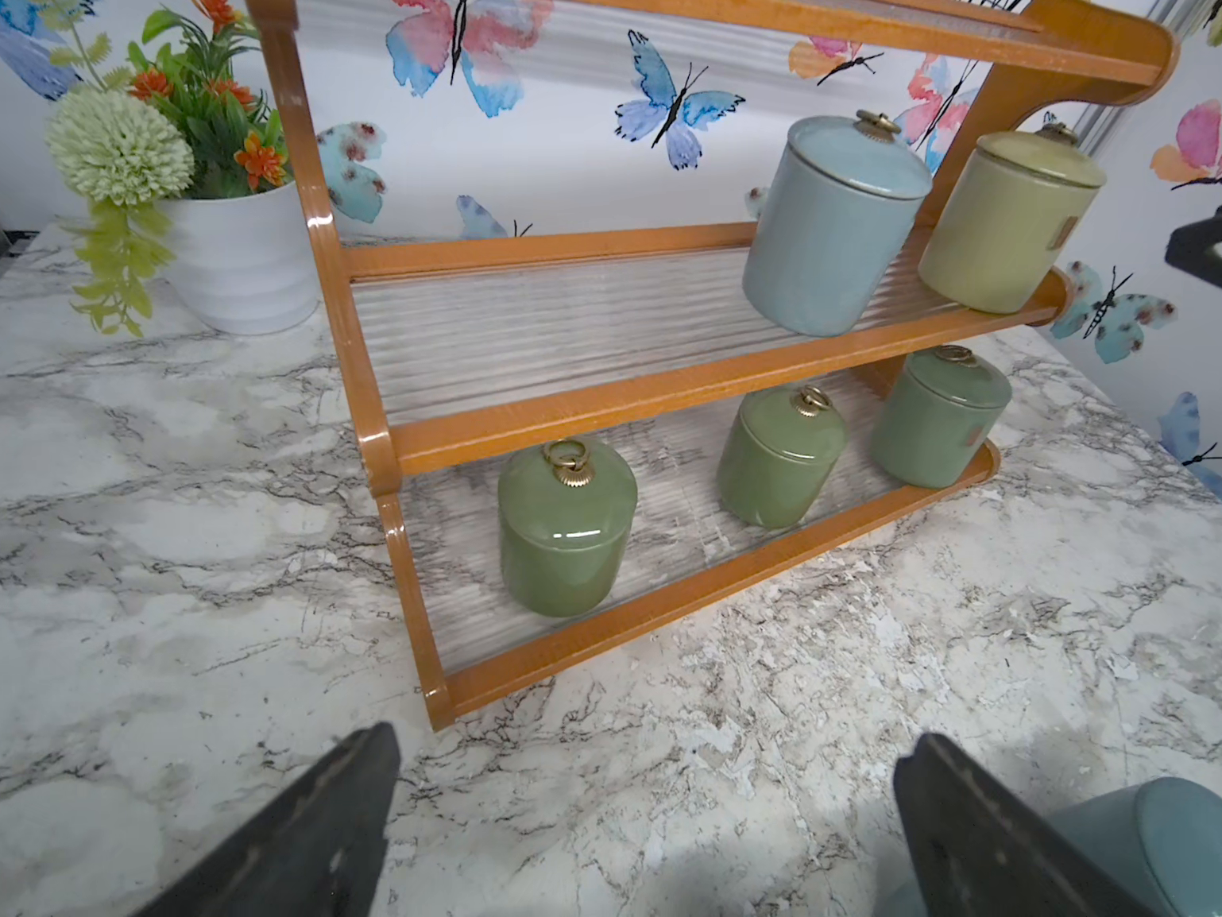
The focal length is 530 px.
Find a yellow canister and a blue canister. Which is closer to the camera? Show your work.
Yellow canister: at (1029, 183), depth: about 32.0 cm
Blue canister: at (849, 190), depth: about 25.8 cm
Depths: 25.8 < 32.0
Closer: blue canister
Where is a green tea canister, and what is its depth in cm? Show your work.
Position in the image: (949, 395)
Edge pixels: (892, 388), (980, 444)
Apparent size = sqrt((980 - 892)^2 + (444 - 388)^2) = 104 px
Actual size: about 7.8 cm
Distance = focal length * actual size / apparent size = 530 * 7.8 / 104 = 39.8 cm
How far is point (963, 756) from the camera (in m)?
0.085
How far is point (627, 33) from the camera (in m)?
0.505
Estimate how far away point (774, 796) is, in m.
0.296
